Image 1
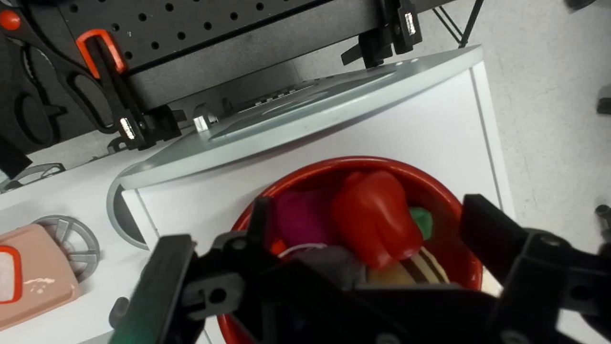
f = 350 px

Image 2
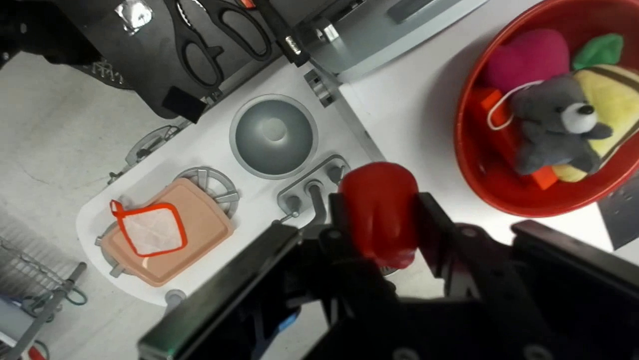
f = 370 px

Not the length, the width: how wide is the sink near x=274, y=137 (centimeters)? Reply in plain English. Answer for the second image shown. That'd be about 16.1cm.
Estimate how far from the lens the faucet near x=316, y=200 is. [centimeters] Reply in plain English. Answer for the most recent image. Approximately 66.0cm.
